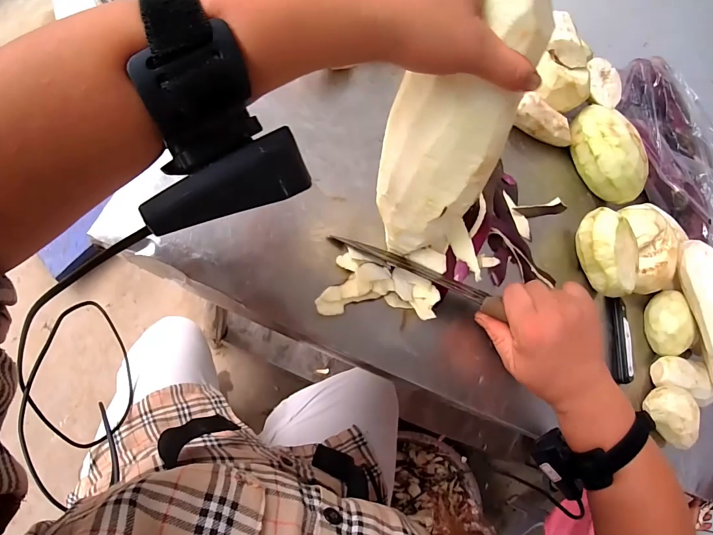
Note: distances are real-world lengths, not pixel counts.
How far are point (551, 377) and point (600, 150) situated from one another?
0.339m

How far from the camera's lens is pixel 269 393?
0.980 meters

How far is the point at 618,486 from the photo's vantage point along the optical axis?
0.231 meters

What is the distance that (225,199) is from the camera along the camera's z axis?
6.01 inches

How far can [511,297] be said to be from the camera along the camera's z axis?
293mm

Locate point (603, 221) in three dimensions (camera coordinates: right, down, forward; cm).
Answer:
(27.4, -5.9, 38.0)

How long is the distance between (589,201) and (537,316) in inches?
12.51

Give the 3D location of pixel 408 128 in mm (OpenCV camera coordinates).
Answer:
(32, -83, 226)

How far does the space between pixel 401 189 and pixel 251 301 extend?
0.412 feet

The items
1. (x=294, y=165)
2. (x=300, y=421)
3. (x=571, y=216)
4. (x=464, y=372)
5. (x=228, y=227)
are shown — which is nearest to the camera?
(x=294, y=165)

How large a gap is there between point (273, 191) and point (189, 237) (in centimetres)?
13.1

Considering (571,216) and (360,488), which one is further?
(571,216)

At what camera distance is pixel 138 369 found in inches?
19.64

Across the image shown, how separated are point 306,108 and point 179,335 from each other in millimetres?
399

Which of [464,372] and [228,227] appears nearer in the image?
[228,227]

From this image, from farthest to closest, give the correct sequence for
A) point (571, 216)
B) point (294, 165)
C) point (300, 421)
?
1. point (300, 421)
2. point (571, 216)
3. point (294, 165)

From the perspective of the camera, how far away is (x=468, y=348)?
0.322 m

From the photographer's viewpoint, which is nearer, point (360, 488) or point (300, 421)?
point (360, 488)

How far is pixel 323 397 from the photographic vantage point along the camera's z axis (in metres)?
0.602

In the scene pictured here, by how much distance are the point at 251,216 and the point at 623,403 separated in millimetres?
328

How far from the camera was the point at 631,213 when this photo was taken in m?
0.439

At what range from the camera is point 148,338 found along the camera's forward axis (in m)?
0.549

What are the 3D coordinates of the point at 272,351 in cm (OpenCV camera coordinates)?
(-18.0, 18.0, 82.9)
